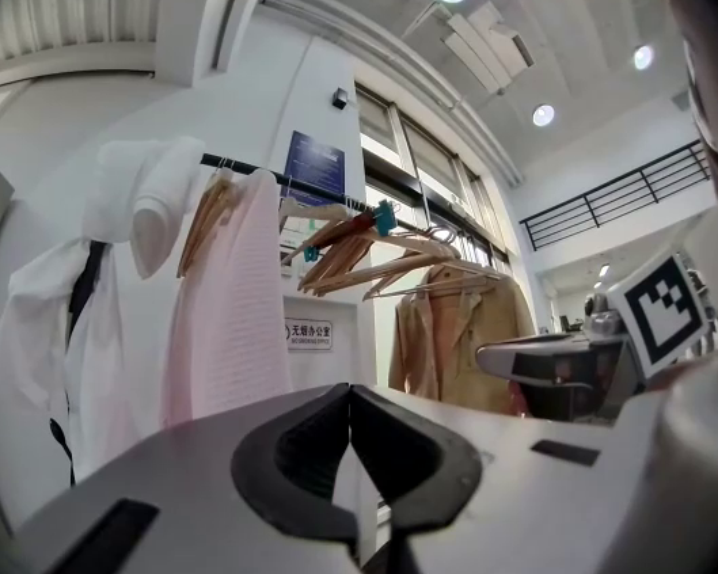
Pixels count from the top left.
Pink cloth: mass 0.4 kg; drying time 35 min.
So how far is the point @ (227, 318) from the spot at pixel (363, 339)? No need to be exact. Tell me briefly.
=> 71 cm or so.
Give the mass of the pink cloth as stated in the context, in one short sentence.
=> The pink cloth has a mass of 0.4 kg.
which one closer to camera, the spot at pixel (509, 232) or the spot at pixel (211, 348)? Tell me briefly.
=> Going with the spot at pixel (211, 348).
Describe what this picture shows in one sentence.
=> A black two-fingered gripper points towards a rail of hangers, a pink cloth and some clothes in a bright, high-ceilinged room with tall windows.
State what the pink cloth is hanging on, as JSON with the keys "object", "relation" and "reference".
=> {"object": "pink cloth", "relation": "hanging on", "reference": "dark rail"}
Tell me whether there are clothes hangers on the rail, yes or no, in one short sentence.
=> Yes, there are clothes hangers on the rail.
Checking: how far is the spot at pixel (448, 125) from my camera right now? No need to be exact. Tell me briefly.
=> Roughly 297 cm from the viewpoint.
